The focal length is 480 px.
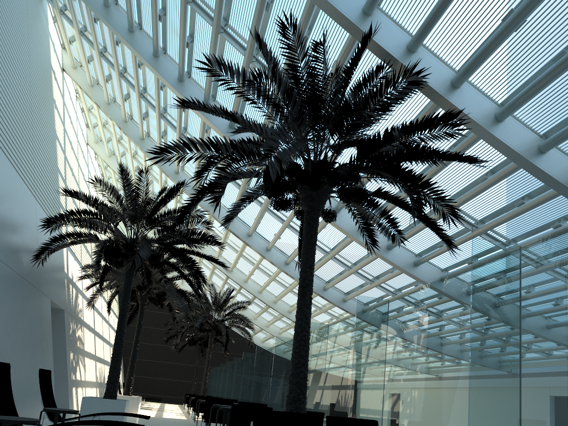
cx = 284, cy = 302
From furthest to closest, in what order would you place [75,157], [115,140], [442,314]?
[115,140] → [75,157] → [442,314]

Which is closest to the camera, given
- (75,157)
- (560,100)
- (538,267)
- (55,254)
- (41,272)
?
(538,267)

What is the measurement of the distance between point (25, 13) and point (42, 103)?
7.84 feet

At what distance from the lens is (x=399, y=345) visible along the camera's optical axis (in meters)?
6.73

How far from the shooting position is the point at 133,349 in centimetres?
1786

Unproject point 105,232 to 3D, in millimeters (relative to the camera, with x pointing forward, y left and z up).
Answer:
(12141, 4477, 1779)

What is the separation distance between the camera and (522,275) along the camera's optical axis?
14.7 feet

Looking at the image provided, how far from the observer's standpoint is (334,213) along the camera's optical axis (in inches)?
333

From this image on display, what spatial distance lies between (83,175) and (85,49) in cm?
614

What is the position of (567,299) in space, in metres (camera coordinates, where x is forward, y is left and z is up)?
(3.92, -2.30, 0.03)

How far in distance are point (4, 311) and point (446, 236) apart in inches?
339

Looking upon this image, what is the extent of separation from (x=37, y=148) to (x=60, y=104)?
5.42 m

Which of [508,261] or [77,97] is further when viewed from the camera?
[77,97]

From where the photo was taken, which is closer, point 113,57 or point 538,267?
point 538,267

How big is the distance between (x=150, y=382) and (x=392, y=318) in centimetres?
3142

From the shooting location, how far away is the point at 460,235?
1260 centimetres

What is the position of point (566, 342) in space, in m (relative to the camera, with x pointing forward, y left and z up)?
(3.87, -2.26, -0.32)

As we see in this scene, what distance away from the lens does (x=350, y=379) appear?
8.38m

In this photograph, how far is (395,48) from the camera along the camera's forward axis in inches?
319

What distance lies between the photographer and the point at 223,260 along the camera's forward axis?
83.9 feet

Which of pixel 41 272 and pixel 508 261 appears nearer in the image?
pixel 508 261

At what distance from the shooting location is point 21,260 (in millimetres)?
11231

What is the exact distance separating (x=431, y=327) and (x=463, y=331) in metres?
0.68
